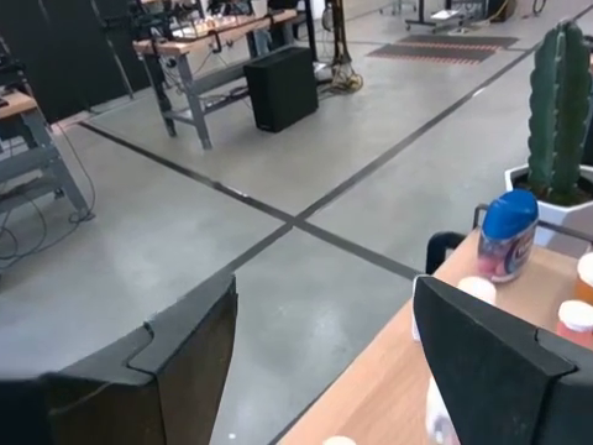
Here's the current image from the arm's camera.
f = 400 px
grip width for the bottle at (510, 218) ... 2 inches
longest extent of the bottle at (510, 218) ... 4 inches
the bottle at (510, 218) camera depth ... 15 inches
